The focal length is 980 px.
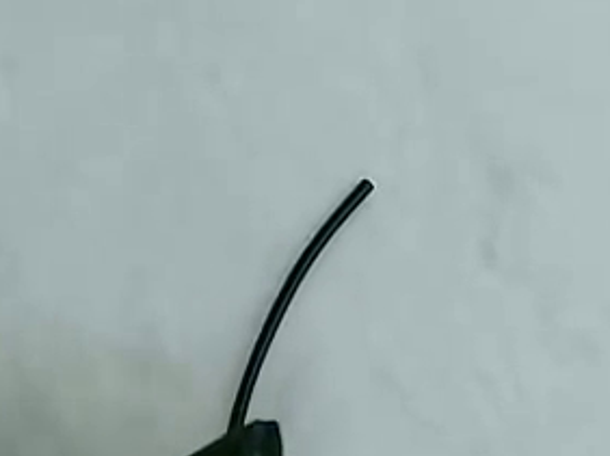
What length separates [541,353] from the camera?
228mm

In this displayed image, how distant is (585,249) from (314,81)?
0.258 ft

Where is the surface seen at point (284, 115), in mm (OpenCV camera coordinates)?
(-5, -28, 250)

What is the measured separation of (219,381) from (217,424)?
0.010 meters

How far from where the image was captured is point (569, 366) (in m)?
0.227

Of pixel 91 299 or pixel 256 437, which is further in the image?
pixel 91 299

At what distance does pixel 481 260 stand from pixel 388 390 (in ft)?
0.126

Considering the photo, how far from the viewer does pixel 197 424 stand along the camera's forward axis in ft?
0.756

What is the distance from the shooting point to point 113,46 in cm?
25.9

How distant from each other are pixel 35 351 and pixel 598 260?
0.137 m

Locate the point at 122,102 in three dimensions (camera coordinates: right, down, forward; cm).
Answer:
(-4.6, -3.2, 25.5)

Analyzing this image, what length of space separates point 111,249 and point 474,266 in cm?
8.9

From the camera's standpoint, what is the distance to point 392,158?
0.244 m

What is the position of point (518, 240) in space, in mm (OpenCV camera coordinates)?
(51, 3, 236)

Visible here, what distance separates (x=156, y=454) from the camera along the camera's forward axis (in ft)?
0.753

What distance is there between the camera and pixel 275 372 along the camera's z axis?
0.762 ft

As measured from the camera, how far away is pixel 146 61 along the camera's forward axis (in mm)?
257

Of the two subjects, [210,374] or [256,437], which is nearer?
[256,437]

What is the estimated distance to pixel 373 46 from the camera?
253 mm

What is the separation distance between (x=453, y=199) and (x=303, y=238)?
0.038 metres

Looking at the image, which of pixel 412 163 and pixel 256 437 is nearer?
pixel 256 437
